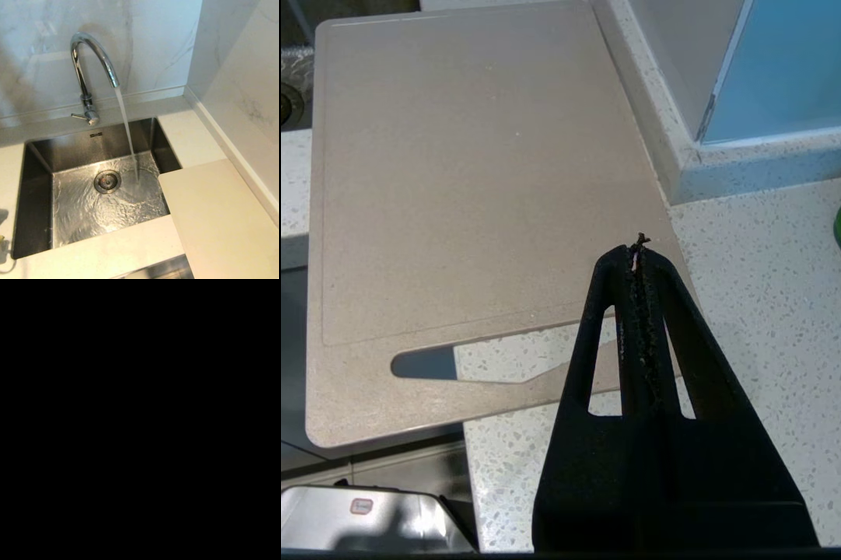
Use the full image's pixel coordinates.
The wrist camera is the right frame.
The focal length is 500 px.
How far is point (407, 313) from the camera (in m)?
0.312
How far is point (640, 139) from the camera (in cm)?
39.6
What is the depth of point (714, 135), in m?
0.339
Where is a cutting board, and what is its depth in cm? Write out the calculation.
Location: (476, 195)
Opposite edges: (310, 235), (666, 203)
Size in pixels = √((666 − 310)² + (235 − 203)²) = 357 px
True size ≈ 24.7 cm
Depth = focal length × true size ÷ size in pixels = 500 × 24.7 ÷ 357 = 34.6 cm
